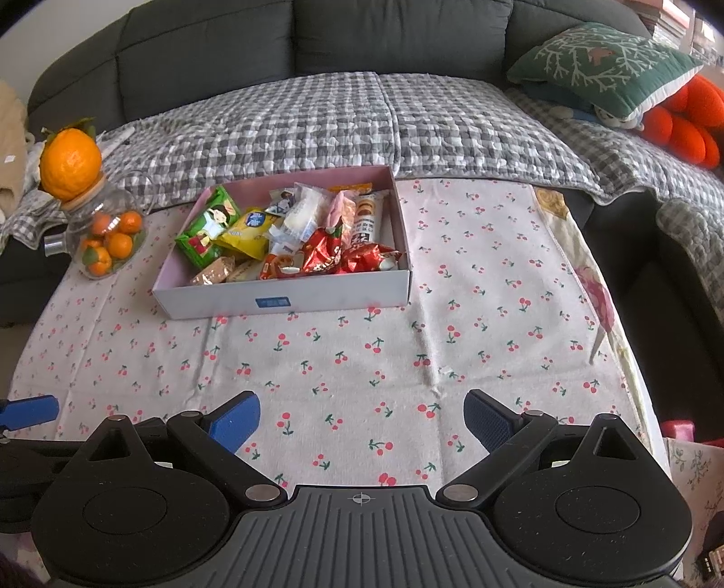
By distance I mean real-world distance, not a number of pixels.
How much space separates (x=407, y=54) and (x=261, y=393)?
0.84 m

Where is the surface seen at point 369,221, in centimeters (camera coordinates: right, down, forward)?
(0.8, -9.8, 35.3)

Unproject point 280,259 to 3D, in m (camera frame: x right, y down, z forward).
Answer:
(-0.079, -0.051, 0.313)

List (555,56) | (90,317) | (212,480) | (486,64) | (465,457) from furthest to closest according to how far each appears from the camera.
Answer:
(486,64), (555,56), (90,317), (465,457), (212,480)

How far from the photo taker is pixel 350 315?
1.032ft

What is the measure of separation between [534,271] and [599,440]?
0.31 metres

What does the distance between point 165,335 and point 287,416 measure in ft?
0.57

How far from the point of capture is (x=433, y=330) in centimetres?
29.8

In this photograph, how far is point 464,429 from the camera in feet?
0.79

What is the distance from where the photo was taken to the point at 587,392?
0.803 feet

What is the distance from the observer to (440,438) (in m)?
0.24

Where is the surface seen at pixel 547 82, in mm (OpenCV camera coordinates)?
(437, -544, 572)

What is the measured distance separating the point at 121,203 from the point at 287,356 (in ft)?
1.17

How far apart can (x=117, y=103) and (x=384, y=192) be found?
996mm

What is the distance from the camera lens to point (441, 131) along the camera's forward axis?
43.3 cm

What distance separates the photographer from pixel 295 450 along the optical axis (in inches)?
9.29

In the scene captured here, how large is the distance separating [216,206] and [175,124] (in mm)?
452

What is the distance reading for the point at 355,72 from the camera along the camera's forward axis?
68.5cm

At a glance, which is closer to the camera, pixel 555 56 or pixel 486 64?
pixel 555 56

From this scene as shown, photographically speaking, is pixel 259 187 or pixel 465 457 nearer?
pixel 465 457

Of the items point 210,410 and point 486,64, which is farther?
point 486,64

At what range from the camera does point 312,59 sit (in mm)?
690

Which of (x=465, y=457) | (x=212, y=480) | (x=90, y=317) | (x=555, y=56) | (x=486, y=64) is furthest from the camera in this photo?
(x=486, y=64)
